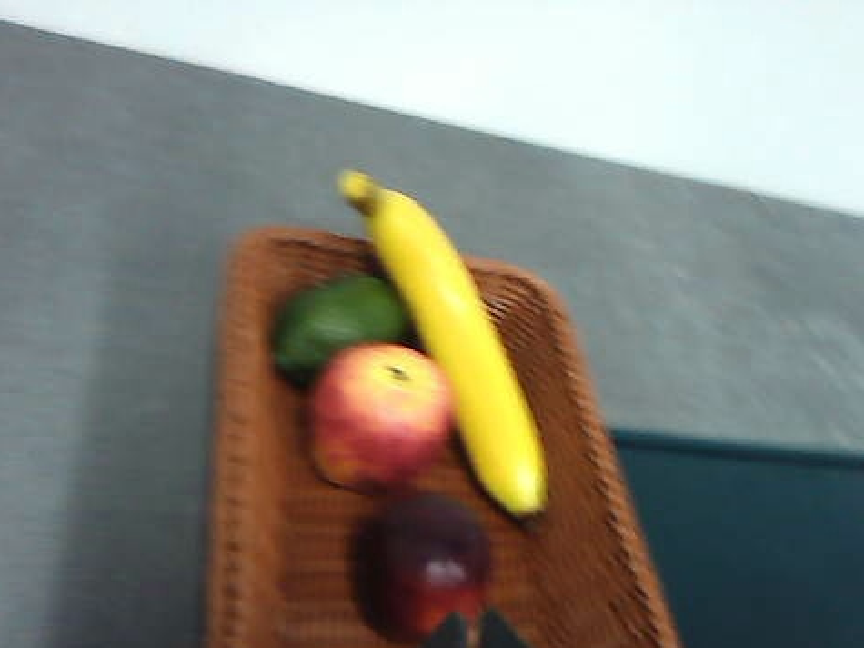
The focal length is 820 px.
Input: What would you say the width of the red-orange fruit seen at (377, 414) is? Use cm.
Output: 6.8cm.
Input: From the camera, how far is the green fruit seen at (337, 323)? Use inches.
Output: 16.7in.
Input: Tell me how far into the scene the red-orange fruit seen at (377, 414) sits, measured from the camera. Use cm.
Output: 37.7cm.
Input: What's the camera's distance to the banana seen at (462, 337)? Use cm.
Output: 43.8cm.
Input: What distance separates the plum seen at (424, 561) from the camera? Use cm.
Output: 34.2cm.
